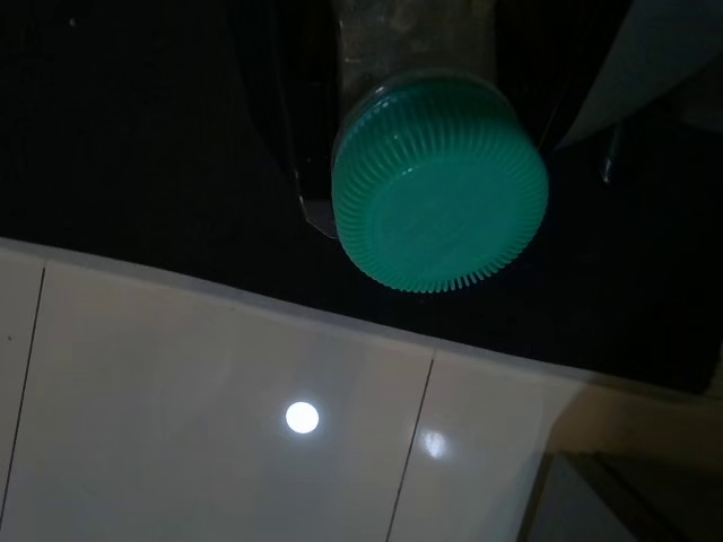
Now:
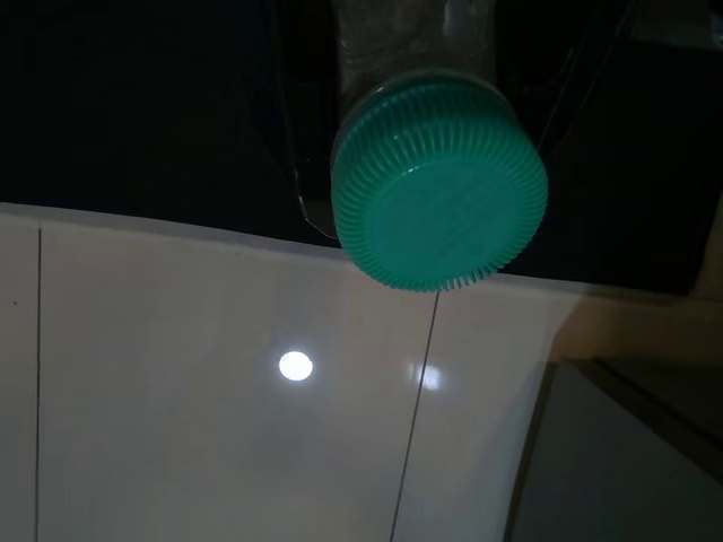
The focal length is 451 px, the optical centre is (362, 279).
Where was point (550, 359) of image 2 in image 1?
[547, 449]
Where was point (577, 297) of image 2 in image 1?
[579, 385]
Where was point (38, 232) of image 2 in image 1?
[42, 271]
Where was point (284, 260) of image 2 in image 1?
[276, 319]
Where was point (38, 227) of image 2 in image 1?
[43, 266]
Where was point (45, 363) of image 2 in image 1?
[29, 399]
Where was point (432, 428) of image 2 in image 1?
[415, 510]
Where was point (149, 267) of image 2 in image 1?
[143, 314]
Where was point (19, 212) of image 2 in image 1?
[28, 250]
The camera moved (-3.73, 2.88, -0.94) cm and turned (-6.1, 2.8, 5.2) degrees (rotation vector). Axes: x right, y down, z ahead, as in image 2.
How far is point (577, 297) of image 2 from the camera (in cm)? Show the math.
In image 1: (579, 385)
Lens distortion: small
With the camera's turn undone = (579, 385) rotated by (6.1, -2.8, -5.2) degrees = (555, 315)
Parallax in x = 555 - 577 = -22 px
Pixels from centre = 555 - 362 = 193 px
Depth = (focal length * move right - pixels from centre * move ahead) / parallax = (451 * (-3.73) - 193 * (-0.94)) / (-22) = (-1682.23 - (-181.42)) / (-22) = -1500.81 / (-22) = 68.2 cm
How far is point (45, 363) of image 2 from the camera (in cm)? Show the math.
In image 1: (29, 399)
Lens distortion: small
With the camera's turn undone = (29, 399) rotated by (6.1, -2.8, -5.2) degrees = (14, 383)
Parallax in x = 14 - 45 = -31 px
Pixels from centre = 14 - 362 = -348 px
Depth = (focal length * move right - pixels from centre * move ahead) / parallax = (451 * (-3.73) - (-348) * (-0.94)) / (-31) = (-1682.23 - 327.12) / (-31) = -2009.35 / (-31) = 64.8 cm
